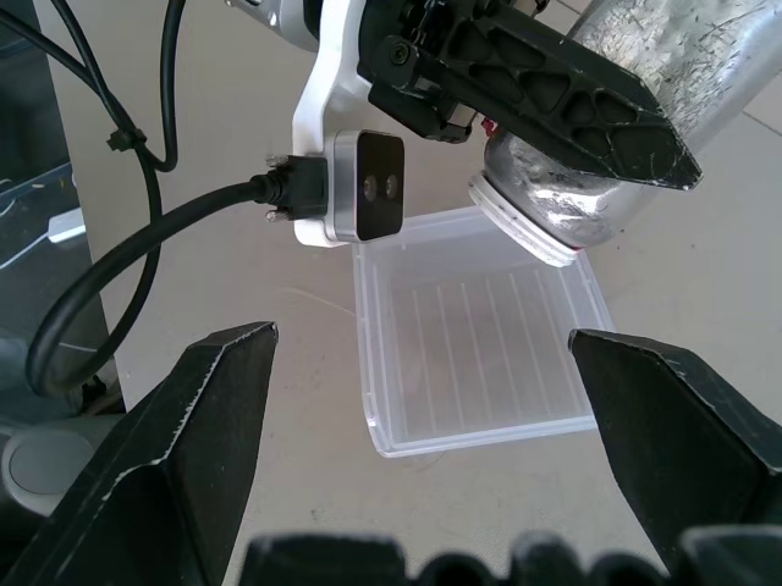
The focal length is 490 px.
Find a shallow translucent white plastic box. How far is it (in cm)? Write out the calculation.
Position in the image: (469, 344)
Opposite edges: (359, 343), (606, 307)
Apparent size = √((606 - 359)² + (343 - 307)²) = 250 px
Real size ≈ 12.7 cm
Distance = focal length · real size / apparent size = 490 · 12.7 / 250 = 24.9 cm
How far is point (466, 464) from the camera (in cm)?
22.5
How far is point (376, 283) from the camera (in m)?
0.281
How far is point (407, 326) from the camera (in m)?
0.265
